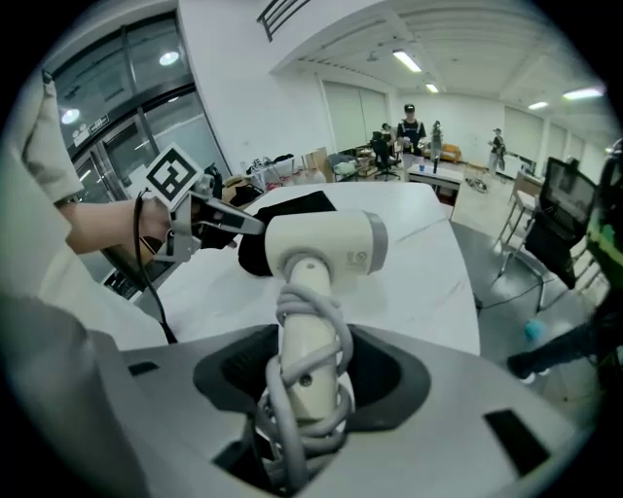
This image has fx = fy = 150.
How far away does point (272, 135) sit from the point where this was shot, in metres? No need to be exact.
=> roughly 2.06m
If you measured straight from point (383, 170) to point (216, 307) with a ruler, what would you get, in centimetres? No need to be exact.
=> roughly 401cm
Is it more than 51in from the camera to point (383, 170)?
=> yes
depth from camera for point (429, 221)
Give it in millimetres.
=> roughly 282mm
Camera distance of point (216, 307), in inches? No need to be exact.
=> roughly 9in
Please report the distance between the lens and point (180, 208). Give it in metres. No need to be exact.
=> roughly 0.14m
